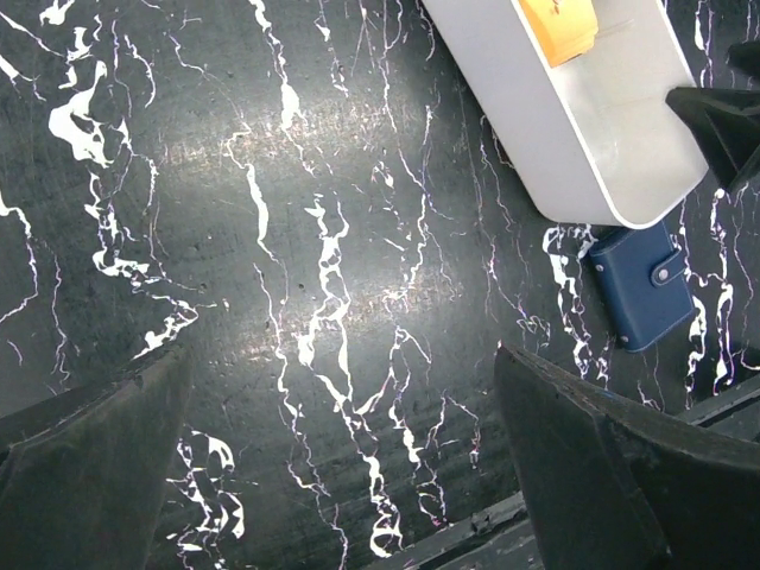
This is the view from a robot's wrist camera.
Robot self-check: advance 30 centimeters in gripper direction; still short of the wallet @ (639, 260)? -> No
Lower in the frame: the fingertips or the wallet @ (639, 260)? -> The fingertips
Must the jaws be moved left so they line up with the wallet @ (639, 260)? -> No
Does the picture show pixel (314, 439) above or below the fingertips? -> Below
